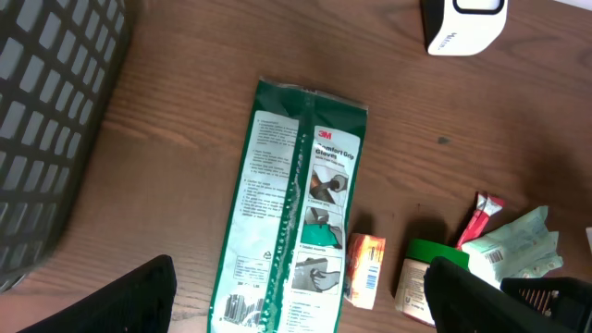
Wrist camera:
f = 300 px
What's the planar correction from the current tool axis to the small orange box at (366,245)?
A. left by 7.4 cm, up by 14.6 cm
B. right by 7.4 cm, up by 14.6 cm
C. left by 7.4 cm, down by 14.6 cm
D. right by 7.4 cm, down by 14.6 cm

D.

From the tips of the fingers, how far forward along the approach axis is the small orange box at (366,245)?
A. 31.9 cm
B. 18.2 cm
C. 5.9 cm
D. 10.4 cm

B.

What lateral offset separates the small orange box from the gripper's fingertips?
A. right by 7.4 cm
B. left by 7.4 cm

A.

